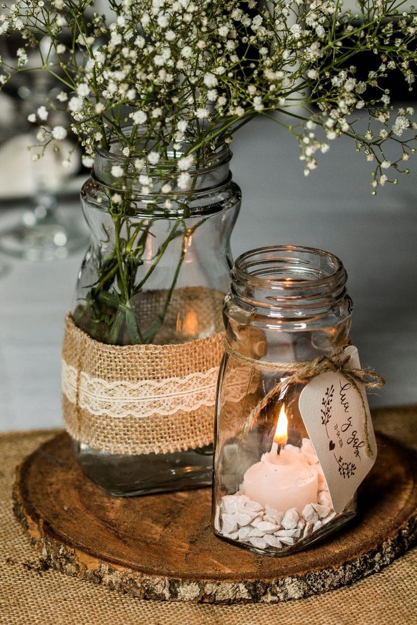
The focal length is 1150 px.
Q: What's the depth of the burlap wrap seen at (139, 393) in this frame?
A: Approx. 56.7 cm
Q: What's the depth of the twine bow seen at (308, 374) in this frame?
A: Approx. 51.6 cm
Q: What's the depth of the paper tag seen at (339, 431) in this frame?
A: Approx. 53.1 cm
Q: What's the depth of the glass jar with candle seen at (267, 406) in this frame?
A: Approx. 52.9 cm
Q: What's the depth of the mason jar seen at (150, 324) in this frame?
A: Approx. 59.4 cm
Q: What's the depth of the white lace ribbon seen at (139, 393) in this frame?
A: Approx. 56.7 cm
